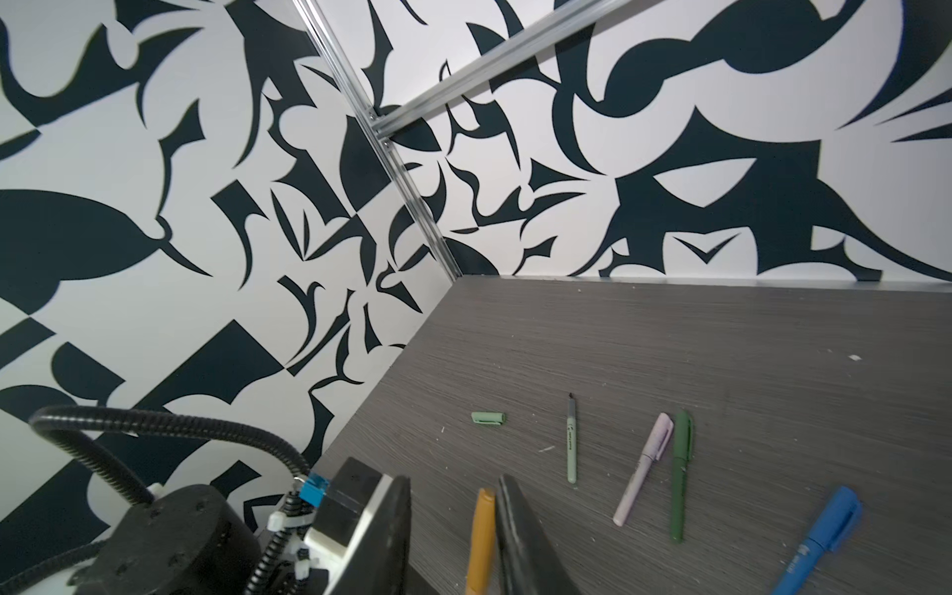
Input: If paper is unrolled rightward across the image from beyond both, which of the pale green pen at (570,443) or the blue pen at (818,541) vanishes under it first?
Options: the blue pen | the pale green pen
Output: the pale green pen
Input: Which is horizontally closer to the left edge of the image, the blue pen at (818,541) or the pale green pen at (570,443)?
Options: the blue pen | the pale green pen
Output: the pale green pen
